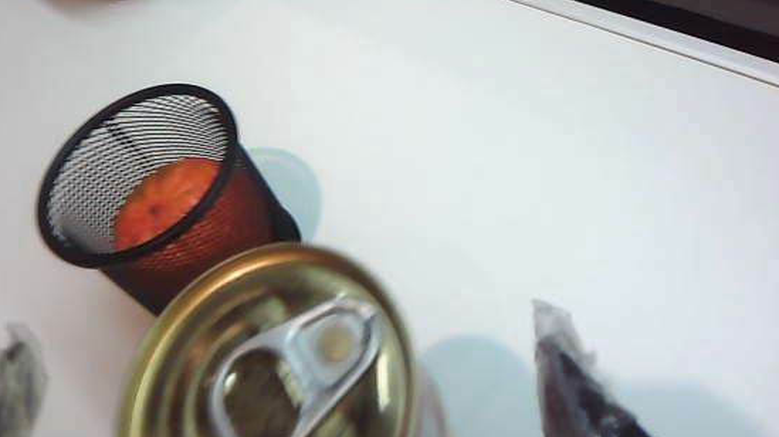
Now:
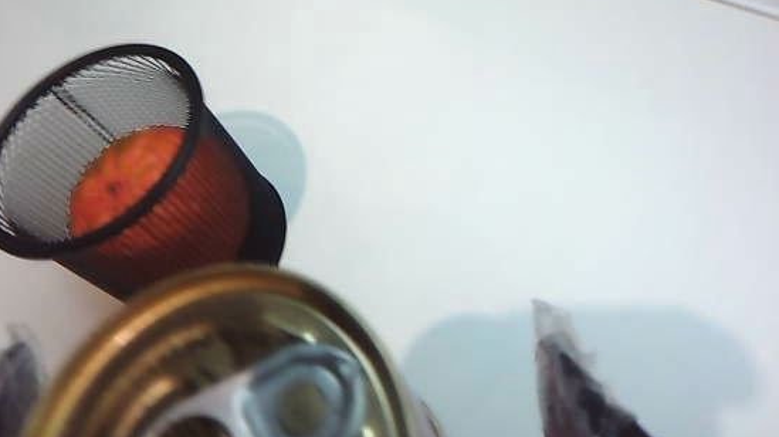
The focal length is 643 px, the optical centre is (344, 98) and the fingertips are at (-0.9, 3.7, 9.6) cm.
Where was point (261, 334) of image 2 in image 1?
[307, 294]
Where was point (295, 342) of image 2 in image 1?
[333, 298]
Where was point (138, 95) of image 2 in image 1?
[179, 130]
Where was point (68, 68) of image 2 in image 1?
[119, 104]
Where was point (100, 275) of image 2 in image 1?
[138, 286]
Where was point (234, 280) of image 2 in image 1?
[287, 254]
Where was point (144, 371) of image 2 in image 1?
[221, 318]
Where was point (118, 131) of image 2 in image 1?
[157, 161]
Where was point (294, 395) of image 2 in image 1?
[331, 334]
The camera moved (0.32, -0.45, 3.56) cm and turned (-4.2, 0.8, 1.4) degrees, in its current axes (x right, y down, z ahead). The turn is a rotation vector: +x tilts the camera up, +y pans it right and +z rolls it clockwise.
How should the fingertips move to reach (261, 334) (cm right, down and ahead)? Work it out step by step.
In image 1: (307, 294)
Lens distortion: small
Corrected for the turn = (307, 294) rotated by (4.2, -0.8, -1.4) degrees = (303, 245)
Disparity in y = 245 - 334 = -89 px
Pixels from centre = 245 - 98 = 147 px
Depth = (focal length * move down - pixels from centre * move ahead) / disparity = (643 * (-0.45) - 147 * 3.56) / (-89) = (-289.35 - 523.32) / (-89) = -812.67 / (-89) = 9.1 cm
Right of the camera = (x - centre x) * depth / focal length = (261 - 344) * 9.1 / 643 = -1.2 cm
Down from the camera = (y - centre y) * depth / focal length = (334 - 98) * 9.1 / 643 = 3.3 cm
Offset = (right, down, depth) - fingertips = (-1.2, 3.3, 9.1) - (-0.9, 3.7, 9.6) = (-0.3, -0.4, -0.5) cm
Would closing now pinch that exact spot? yes
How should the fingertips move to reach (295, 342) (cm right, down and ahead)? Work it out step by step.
In image 1: (333, 298)
Lens distortion: small
Corrected for the turn = (333, 298) rotated by (4.2, -0.8, -1.4) degrees = (329, 248)
Disparity in y = 248 - 342 = -94 px
Pixels from centre = 248 - 98 = 150 px
Depth = (focal length * move down - pixels from centre * move ahead) / disparity = (643 * (-0.45) - 150 * 3.56) / (-94) = (-289.35 - 534) / (-94) = -823.35 / (-94) = 8.8 cm
Right of the camera = (x - centre x) * depth / focal length = (295 - 344) * 8.8 / 643 = -0.7 cm
Down from the camera = (y - centre y) * depth / focal length = (342 - 98) * 8.8 / 643 = 3.3 cm
Offset = (right, down, depth) - fingertips = (-0.7, 3.3, 8.8) - (-0.9, 3.7, 9.6) = (0.2, -0.4, -0.8) cm
Would closing now pinch that exact spot? yes
